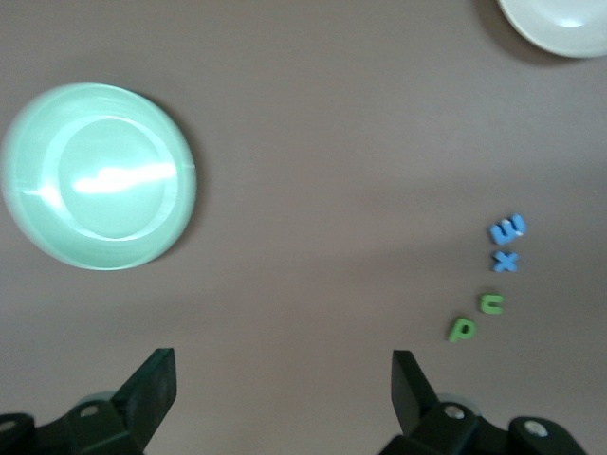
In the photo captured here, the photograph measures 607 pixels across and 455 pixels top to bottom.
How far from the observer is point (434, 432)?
95 mm

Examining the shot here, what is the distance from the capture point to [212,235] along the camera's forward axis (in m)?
0.43

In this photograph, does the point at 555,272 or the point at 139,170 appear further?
the point at 555,272

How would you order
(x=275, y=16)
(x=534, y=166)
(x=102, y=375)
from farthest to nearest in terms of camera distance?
(x=102, y=375) > (x=534, y=166) > (x=275, y=16)

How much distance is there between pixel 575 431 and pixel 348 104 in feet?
1.66

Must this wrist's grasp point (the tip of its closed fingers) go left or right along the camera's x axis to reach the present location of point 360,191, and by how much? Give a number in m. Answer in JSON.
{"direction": "right", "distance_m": 0.073}

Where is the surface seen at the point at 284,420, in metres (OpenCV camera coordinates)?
(-0.029, 0.241, 0.466)

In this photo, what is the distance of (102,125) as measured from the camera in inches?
15.92

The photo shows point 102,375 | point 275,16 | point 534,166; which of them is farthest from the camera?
point 102,375

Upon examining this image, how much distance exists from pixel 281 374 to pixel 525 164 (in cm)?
38.5

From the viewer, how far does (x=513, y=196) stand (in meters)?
0.43

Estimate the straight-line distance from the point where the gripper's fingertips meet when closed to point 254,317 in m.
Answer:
0.29

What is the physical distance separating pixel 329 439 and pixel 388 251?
0.26m

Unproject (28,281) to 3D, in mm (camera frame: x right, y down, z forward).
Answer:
(-331, 59, 434)

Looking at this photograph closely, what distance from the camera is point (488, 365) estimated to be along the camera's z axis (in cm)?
46.0

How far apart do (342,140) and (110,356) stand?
384 millimetres

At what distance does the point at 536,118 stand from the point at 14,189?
1.915 ft

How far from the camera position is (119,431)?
0.298ft

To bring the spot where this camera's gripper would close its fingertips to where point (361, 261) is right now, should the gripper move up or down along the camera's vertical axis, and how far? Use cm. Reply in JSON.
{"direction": "up", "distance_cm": 2.7}

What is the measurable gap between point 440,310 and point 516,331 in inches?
3.99

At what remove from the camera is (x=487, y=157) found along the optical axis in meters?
0.42

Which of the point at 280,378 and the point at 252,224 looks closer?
the point at 252,224

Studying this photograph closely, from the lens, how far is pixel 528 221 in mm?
433

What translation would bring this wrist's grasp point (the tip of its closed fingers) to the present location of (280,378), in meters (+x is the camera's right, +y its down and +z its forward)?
(-0.022, 0.121, 0.293)

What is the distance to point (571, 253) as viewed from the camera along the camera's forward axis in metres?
0.44

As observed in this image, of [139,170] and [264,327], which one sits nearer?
[139,170]

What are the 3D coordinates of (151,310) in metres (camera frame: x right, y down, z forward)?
(-0.187, 0.095, 0.442)
